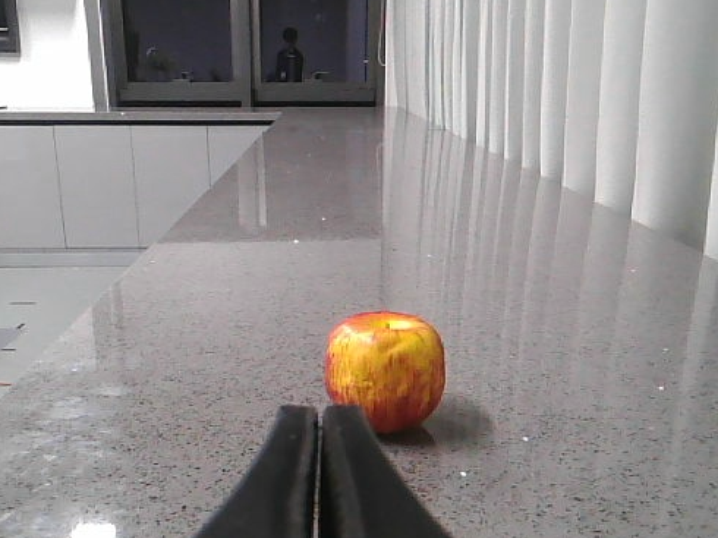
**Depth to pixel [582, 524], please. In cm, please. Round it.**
34

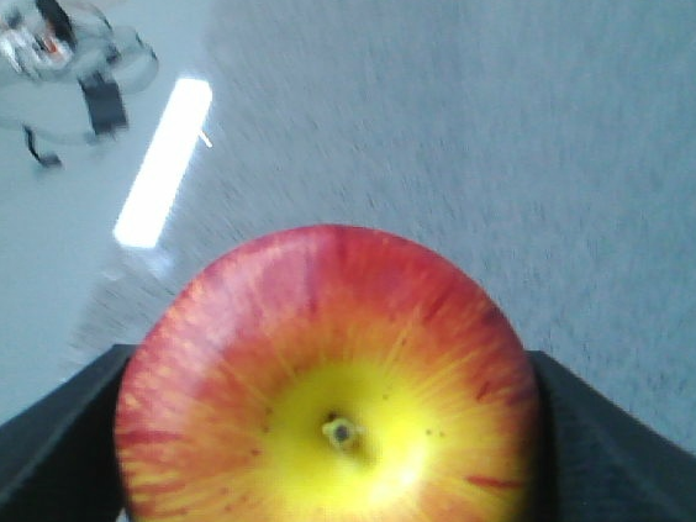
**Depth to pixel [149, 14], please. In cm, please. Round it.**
219

